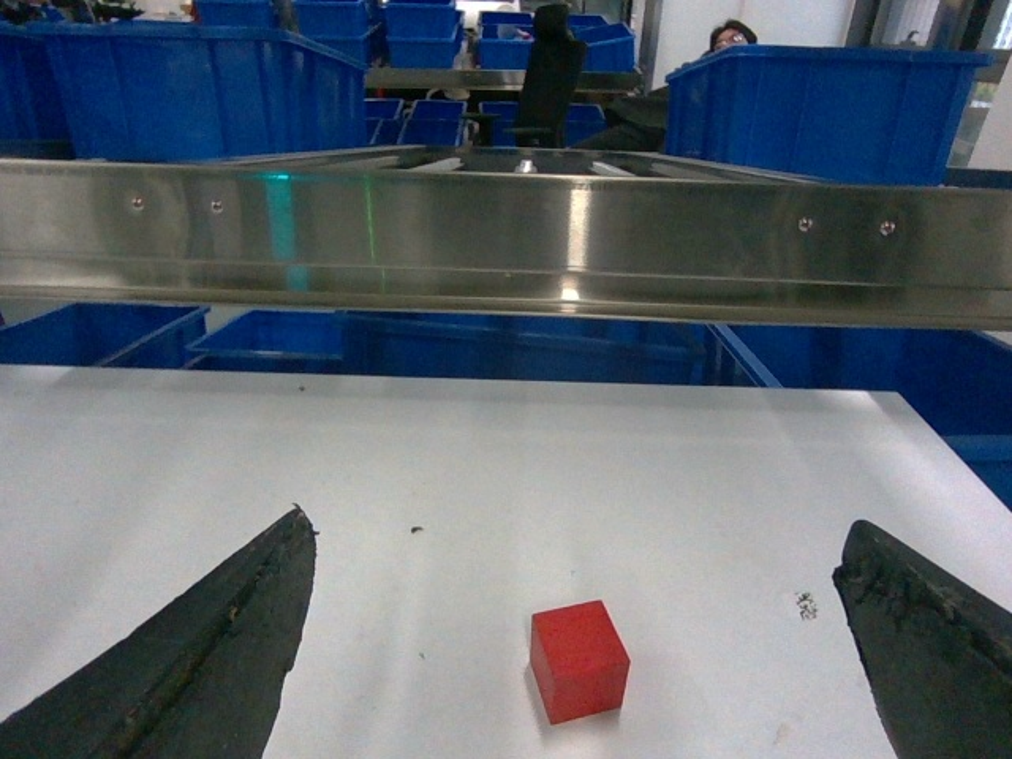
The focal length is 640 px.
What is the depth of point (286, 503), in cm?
40.6
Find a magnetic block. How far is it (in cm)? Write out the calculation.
Pixel: (577, 658)
Opposite edges: (566, 608), (593, 715)
Span in pixels = sqrt((593 - 566)^2 + (715 - 608)^2) = 110 px
Physical span ≈ 4.7 cm
Depth = focal length * physical span / span in pixels = 640 * 4.7 / 110 = 27.3 cm
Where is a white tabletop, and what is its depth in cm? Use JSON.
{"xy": [476, 476], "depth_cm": 43.3}
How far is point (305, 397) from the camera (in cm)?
51.5
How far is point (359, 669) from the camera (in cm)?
30.4
